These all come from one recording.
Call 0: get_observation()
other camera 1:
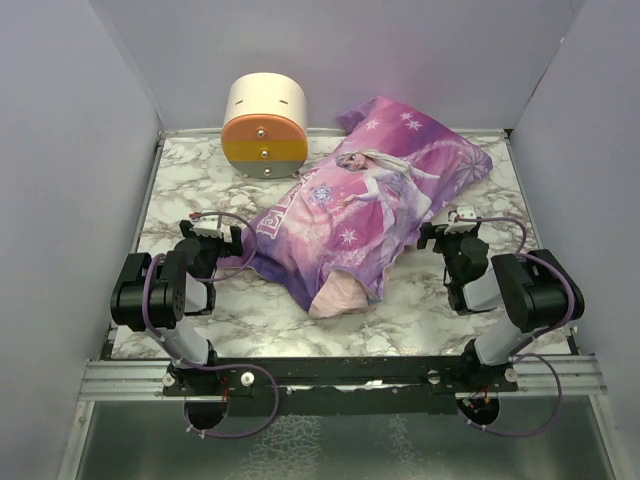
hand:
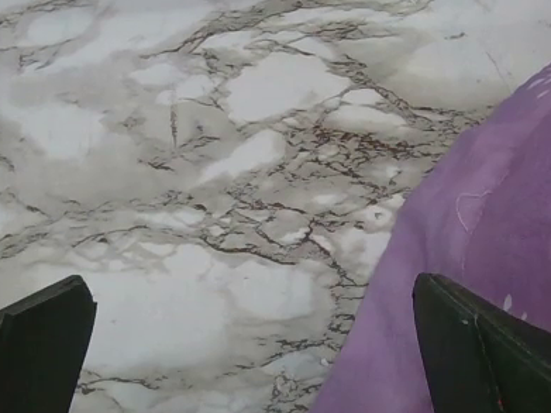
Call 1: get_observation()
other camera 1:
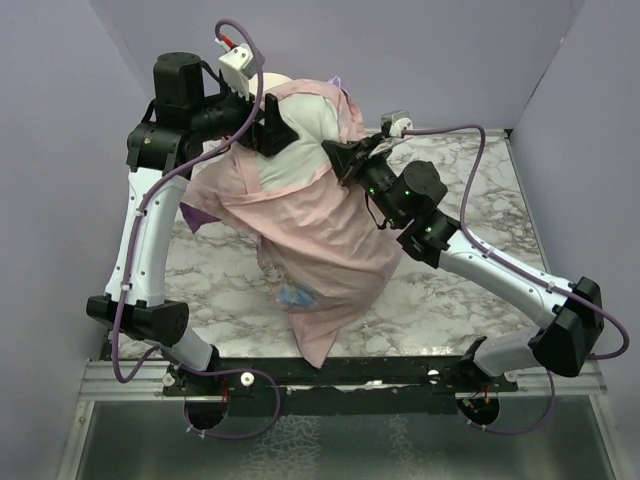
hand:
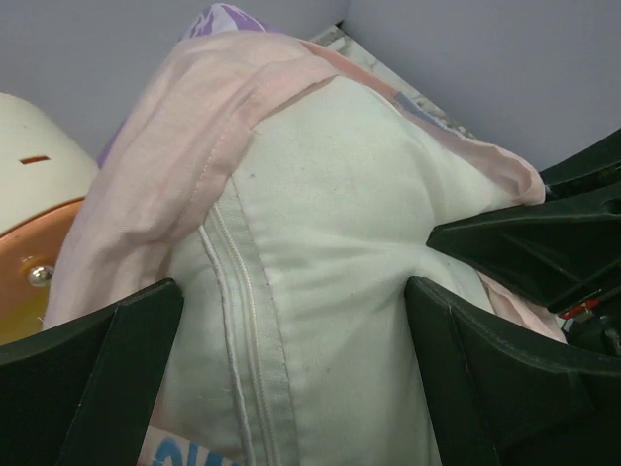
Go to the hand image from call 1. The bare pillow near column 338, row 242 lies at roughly 14 centimeters from the camera.
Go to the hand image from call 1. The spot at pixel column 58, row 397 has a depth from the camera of 8 centimeters.
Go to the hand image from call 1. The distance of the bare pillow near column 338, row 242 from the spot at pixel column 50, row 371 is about 9 centimeters.
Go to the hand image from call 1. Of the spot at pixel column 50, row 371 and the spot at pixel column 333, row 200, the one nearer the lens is the spot at pixel column 50, row 371.
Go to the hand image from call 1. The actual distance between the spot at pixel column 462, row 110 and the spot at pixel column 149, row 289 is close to 86 centimeters.
